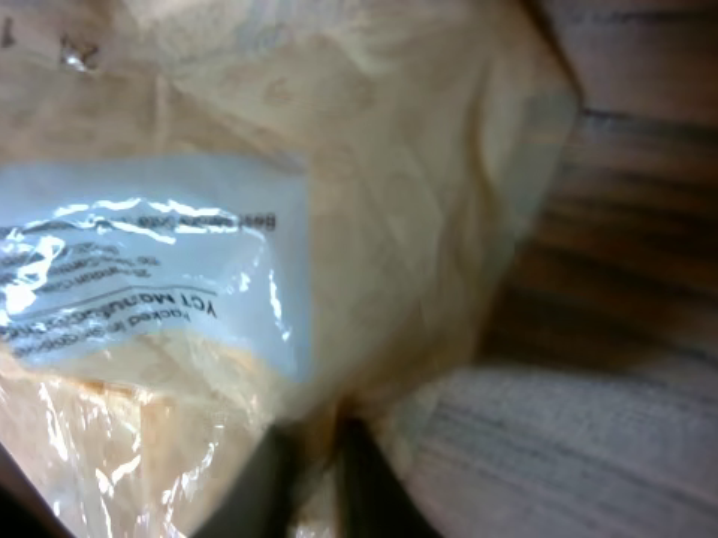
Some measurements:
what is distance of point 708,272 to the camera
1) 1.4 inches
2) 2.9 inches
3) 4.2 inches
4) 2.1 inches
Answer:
2) 2.9 inches
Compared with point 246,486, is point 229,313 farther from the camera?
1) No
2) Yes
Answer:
2) Yes
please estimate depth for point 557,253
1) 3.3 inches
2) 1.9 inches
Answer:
1) 3.3 inches
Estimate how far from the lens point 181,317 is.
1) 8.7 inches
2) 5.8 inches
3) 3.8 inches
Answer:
3) 3.8 inches
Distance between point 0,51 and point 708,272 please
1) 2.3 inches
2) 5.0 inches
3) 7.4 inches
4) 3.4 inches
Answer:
2) 5.0 inches
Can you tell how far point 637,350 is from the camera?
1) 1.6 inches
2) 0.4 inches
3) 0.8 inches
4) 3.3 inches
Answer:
4) 3.3 inches
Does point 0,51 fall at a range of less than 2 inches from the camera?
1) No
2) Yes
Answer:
1) No
